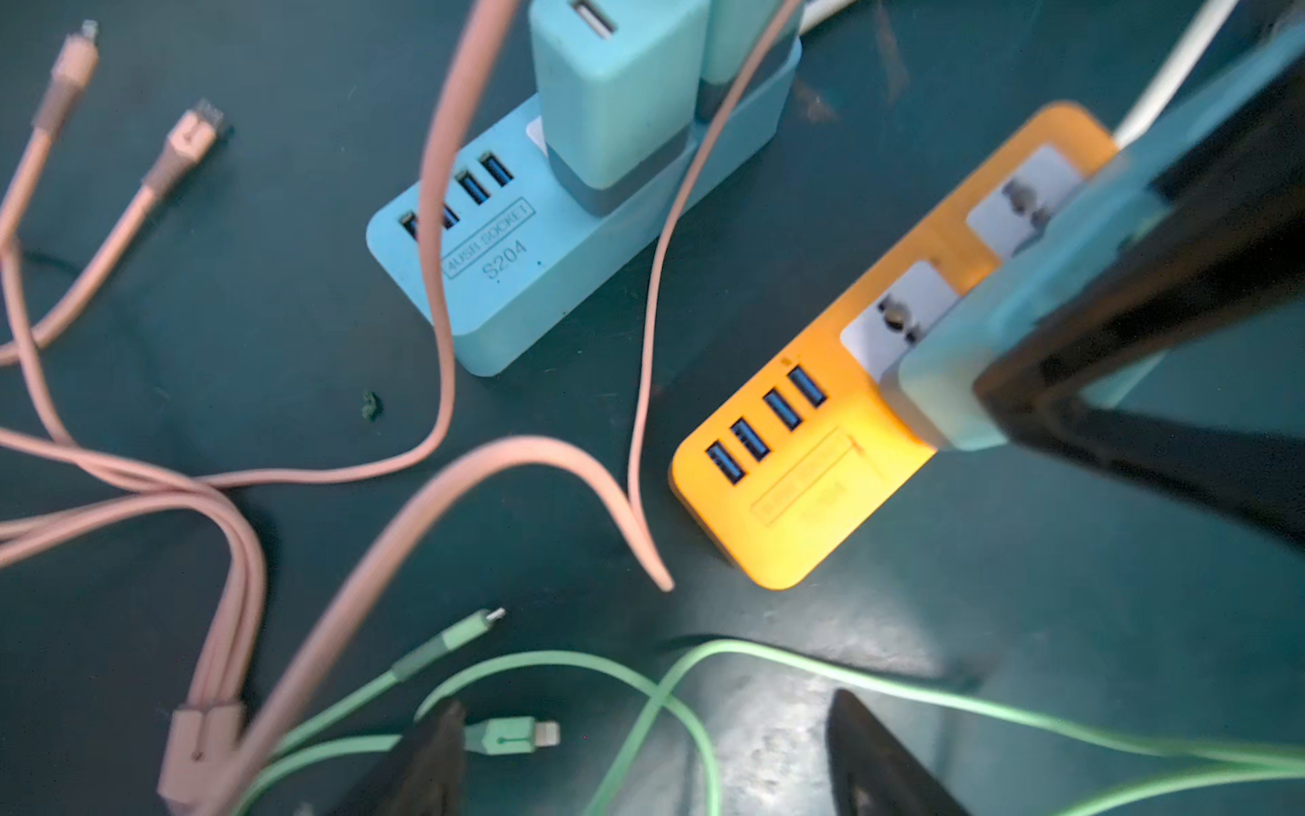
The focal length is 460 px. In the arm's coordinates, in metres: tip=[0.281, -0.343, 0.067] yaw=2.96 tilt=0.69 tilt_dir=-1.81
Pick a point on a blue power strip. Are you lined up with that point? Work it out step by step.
Blue power strip: at (532, 253)
Where the gripper would land if lowered vertically: (636, 645)
Gap right in the image ≈ -0.033 m
Gap up in the image ≈ 0.112 m
Image right, in the arm's axes = (cos(yaw), sin(yaw)) = (cos(2.96), sin(2.96)) = (-0.984, 0.181)
Image up, in the arm's axes = (-sin(yaw), cos(yaw)) = (-0.181, -0.984)
Move = gap right · image right + gap up · image up = -0.033 · (-0.984, 0.181) + 0.112 · (-0.181, -0.984) = (0.012, -0.116) m
Goal = tip + move = (0.281, -0.343) + (0.012, -0.116) = (0.293, -0.459) m
Length of the move = √(0.012² + (-0.116)²) = 0.117 m
Lined up (within 0.02 m)? 0.117 ≥ 0.02, so no
